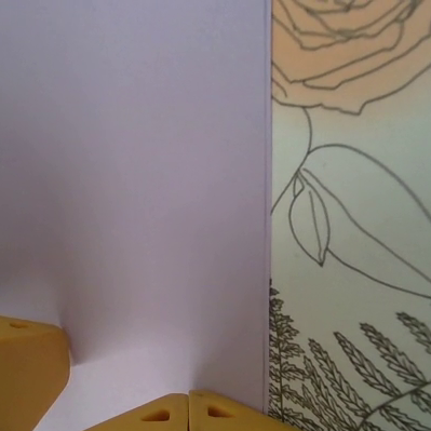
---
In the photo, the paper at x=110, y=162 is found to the left of the gripper.
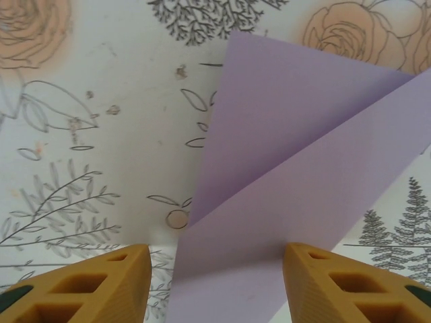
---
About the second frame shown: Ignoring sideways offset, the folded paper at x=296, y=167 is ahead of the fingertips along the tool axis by 1.1 cm.
